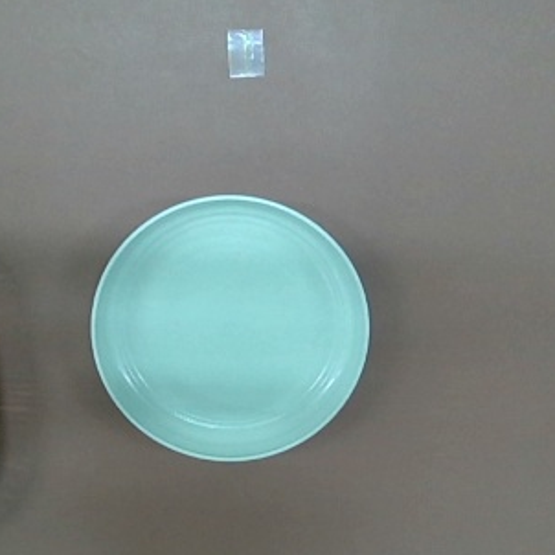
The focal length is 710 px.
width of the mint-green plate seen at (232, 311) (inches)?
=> 7.7
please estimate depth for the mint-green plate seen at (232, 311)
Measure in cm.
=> 52.5
